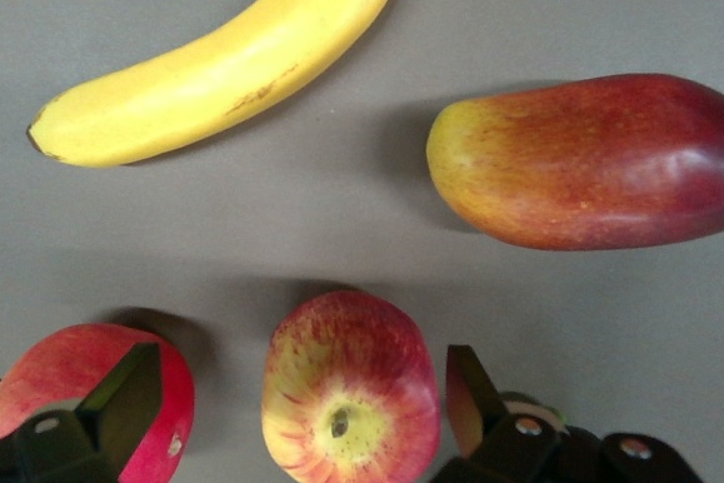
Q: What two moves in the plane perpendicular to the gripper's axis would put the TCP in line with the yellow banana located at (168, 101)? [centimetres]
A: The gripper should go 5.3 cm to the left and 9.3 cm up.
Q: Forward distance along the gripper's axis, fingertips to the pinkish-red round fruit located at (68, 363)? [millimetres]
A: Something like 18 mm.
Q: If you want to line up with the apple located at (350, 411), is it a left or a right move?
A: That's right.
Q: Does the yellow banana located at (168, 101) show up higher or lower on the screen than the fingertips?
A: The yellow banana located at (168, 101) is higher in the picture.
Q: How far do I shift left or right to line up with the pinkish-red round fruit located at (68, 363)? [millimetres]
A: Looks like 91 mm to the left.
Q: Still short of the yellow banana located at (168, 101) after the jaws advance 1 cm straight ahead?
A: yes
